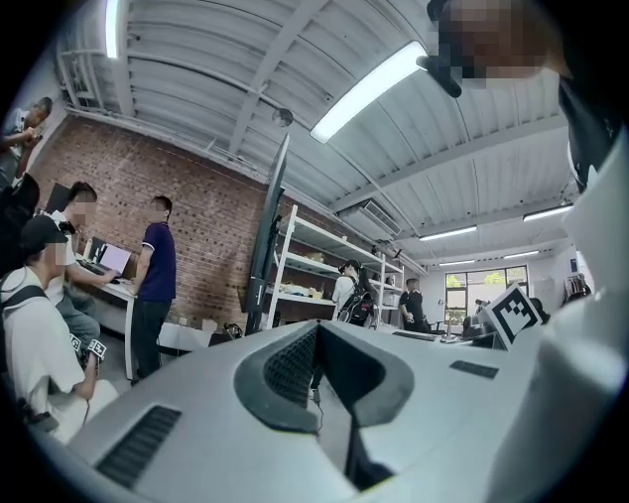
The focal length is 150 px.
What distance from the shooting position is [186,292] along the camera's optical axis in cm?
137.2

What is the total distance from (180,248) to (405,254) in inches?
194.47

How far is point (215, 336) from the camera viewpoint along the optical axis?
3.016 feet

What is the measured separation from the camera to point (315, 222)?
2.598 meters

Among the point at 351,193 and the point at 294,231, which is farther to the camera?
the point at 351,193

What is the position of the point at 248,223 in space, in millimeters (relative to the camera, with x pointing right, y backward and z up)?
(-900, -1924, 378)

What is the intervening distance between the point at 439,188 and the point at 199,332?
3.913m

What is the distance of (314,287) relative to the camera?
240.8 cm

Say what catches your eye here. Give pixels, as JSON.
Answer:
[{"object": "screen", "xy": [267, 235]}]

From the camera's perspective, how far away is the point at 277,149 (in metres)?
1.850

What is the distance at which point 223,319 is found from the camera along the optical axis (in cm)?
158.2

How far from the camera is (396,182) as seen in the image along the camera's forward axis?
5.984ft

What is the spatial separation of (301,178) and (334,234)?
3.900ft

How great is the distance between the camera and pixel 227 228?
1754mm

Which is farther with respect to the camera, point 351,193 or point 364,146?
point 351,193

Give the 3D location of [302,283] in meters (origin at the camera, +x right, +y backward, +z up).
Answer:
(-0.192, -2.277, -0.492)

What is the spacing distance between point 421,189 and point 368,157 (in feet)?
3.605

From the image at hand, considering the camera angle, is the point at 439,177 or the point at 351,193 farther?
the point at 351,193
